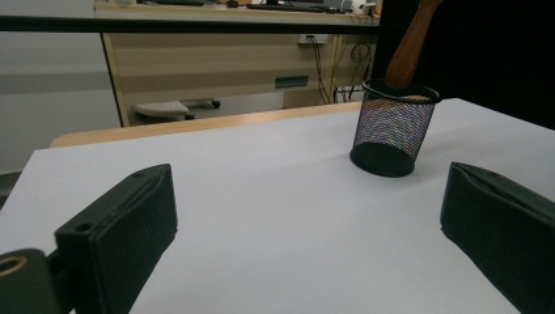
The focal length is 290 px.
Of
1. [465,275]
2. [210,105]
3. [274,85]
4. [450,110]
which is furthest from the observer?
[210,105]

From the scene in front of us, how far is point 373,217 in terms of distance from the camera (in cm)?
27.7

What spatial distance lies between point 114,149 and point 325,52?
145.2 centimetres

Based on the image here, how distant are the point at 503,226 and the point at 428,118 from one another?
278 millimetres

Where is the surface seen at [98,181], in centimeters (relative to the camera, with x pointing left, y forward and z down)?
(19.3, 30.4, 2.6)

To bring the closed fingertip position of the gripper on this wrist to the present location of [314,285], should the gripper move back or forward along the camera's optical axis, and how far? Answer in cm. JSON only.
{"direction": "forward", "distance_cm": 9.4}

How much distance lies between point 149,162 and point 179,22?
808 mm

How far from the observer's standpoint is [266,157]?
0.370m

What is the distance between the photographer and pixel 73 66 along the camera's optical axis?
44.78 inches

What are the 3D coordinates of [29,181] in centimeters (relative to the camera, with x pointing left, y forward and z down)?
(26.1, 29.6, 2.5)

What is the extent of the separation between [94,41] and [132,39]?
141mm

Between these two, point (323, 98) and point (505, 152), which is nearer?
point (505, 152)

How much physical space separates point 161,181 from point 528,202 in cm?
9.5

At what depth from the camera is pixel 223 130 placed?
43.6 centimetres

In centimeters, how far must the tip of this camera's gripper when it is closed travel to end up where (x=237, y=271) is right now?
13.4

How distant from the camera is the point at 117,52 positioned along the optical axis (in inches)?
47.26

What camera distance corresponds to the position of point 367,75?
5.779 ft

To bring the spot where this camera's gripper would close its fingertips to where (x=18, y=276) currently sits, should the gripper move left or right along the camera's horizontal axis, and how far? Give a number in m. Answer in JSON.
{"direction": "left", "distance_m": 0.056}

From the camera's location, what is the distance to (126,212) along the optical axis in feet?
0.220

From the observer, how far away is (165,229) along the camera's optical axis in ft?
0.281

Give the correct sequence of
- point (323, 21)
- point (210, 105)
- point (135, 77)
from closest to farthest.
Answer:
1. point (135, 77)
2. point (323, 21)
3. point (210, 105)

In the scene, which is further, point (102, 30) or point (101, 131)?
point (102, 30)

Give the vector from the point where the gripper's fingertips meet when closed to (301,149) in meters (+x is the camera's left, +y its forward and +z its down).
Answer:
(-0.023, 0.282, -0.018)

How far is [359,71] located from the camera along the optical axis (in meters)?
1.753

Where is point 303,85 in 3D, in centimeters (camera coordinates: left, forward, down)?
(-14.6, 166.6, -41.8)

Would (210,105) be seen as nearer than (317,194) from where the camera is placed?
No

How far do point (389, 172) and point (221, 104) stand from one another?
2.046m
